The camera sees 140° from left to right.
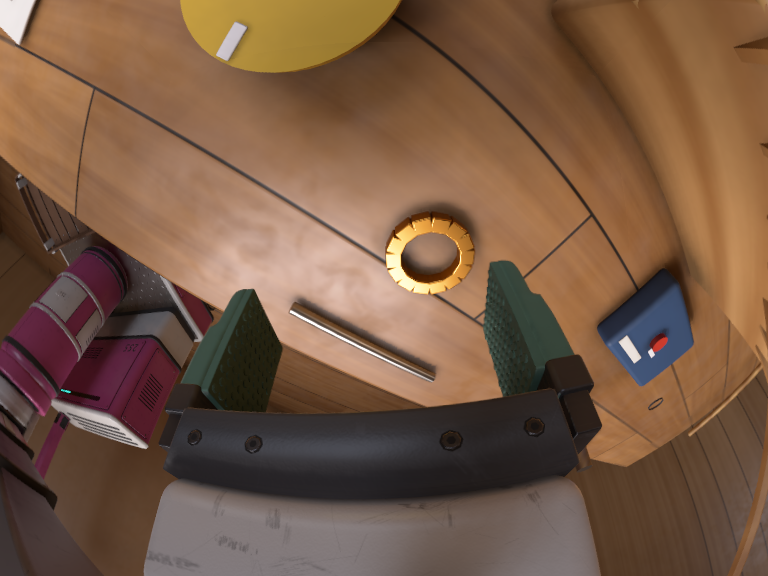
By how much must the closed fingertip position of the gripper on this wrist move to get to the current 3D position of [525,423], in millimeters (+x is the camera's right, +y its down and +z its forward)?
(34, 19, -75)

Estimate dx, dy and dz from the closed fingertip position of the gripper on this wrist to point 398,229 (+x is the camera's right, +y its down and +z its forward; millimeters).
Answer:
(13, -44, 51)

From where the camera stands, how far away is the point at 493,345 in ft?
0.395

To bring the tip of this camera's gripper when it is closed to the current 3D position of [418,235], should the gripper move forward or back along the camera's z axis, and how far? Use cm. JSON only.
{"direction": "forward", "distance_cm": 5.1}

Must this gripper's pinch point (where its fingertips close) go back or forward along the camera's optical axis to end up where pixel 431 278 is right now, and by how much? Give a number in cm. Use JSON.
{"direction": "forward", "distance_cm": 7.5}

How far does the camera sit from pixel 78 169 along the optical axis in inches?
5.81

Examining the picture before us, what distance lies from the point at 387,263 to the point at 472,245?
5.4cm

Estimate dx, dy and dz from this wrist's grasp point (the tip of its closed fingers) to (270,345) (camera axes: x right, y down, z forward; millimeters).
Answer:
(-46, 16, 1)

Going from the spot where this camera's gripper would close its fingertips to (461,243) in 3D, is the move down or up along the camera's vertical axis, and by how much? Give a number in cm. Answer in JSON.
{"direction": "up", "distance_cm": 3.6}

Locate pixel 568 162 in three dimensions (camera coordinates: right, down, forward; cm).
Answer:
(11.3, -7.7, 15.8)

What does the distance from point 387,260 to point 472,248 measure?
5.3 cm

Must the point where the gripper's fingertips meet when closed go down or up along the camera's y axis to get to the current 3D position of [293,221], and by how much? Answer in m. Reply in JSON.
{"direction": "up", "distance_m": 0.051}

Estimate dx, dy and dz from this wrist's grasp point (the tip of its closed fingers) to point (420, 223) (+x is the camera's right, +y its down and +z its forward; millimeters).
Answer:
(25, -46, 46)

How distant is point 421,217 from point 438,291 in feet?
0.179

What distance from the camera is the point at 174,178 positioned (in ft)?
0.536

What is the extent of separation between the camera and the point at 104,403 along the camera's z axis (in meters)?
0.564

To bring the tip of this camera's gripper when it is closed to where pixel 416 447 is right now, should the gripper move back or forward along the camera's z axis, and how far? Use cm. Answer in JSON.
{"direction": "back", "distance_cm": 7.4}

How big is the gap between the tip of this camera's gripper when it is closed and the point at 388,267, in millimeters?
69

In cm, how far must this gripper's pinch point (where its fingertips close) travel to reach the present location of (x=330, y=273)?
8.8

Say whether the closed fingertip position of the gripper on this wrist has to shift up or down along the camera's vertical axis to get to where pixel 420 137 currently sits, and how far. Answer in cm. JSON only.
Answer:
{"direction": "up", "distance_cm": 9.1}
